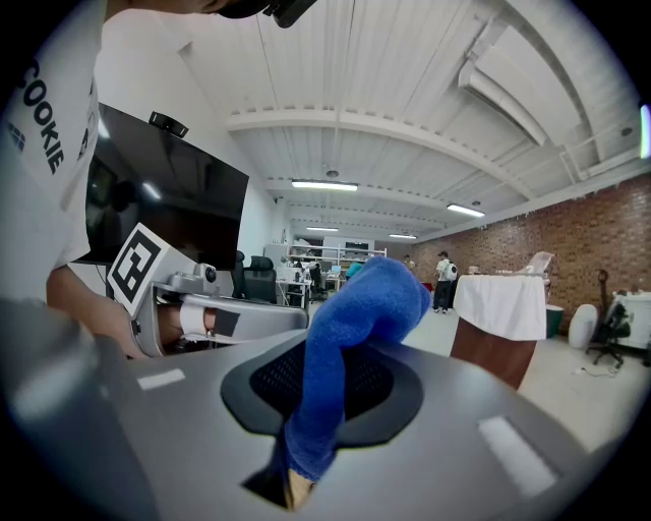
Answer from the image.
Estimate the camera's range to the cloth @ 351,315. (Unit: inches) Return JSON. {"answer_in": 3.0}
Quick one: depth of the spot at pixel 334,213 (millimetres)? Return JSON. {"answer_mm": 4414}
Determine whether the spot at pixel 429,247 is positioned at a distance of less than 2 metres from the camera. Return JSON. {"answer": false}
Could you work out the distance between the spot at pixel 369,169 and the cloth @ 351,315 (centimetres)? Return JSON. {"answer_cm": 308.7}
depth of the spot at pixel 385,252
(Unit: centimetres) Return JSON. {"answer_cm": 472.6}
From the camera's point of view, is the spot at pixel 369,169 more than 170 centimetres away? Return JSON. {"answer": true}
